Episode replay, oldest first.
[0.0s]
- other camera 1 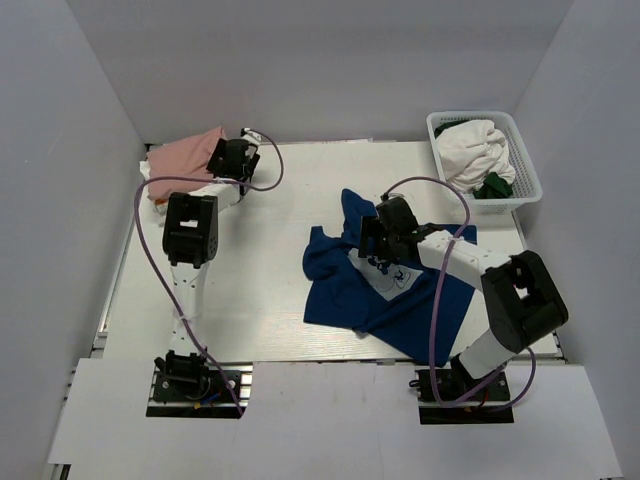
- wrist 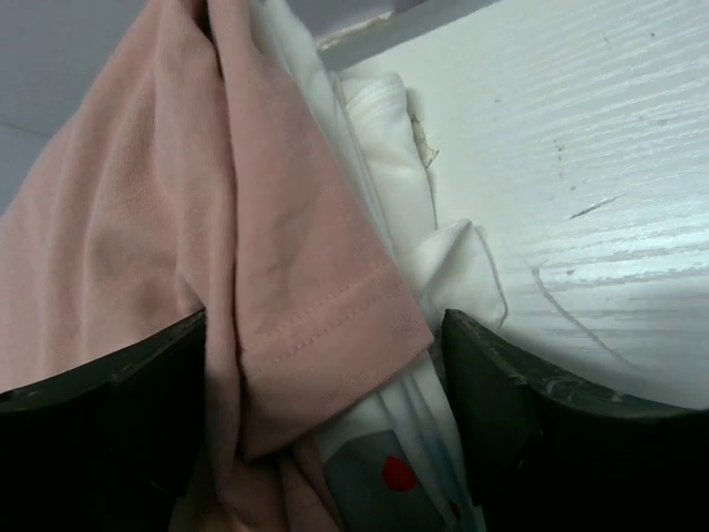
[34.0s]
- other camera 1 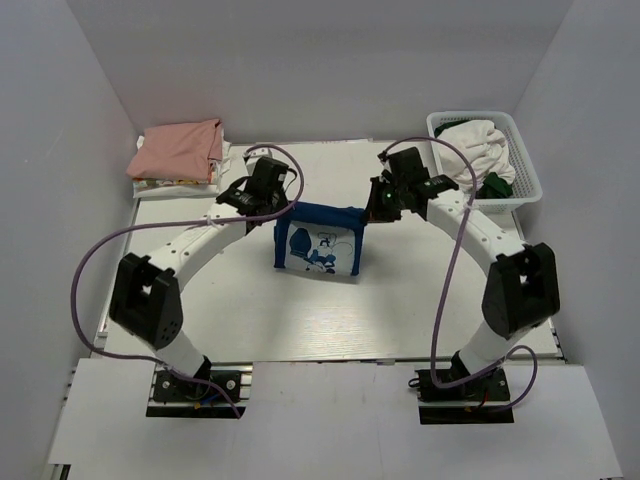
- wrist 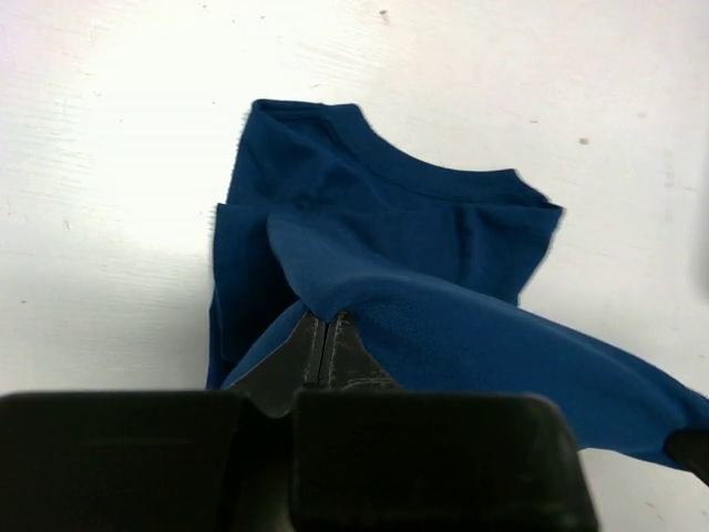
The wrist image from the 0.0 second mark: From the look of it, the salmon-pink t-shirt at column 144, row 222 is 6 inches from the camera.
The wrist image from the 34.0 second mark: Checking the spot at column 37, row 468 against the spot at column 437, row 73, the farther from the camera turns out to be the spot at column 437, row 73.
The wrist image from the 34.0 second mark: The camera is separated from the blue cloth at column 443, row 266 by 13 inches.
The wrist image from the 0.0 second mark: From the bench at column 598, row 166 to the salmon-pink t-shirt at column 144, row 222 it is 6 inches.
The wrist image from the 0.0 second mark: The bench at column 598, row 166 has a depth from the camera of 5 inches.
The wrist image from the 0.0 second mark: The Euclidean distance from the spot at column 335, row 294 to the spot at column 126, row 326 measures 3 inches.
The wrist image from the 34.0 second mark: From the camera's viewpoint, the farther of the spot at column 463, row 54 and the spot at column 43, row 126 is the spot at column 463, row 54.
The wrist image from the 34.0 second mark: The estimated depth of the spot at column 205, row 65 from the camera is 11 inches.
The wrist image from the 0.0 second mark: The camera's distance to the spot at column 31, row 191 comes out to 8 inches.
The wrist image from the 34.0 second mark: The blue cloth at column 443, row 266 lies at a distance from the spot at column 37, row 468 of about 13 inches.
